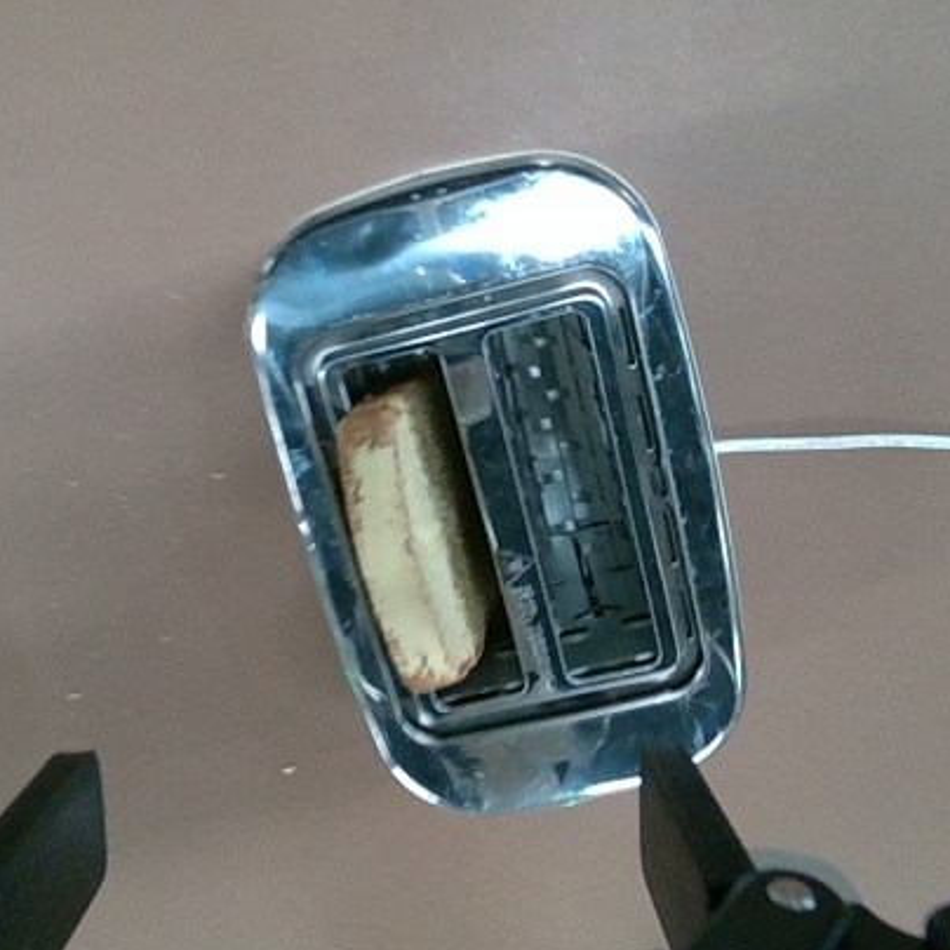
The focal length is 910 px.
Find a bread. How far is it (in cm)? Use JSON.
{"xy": [410, 502], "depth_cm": 30.6}
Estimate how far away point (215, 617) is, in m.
0.546
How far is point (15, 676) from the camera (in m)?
0.564
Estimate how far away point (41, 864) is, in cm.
12.4
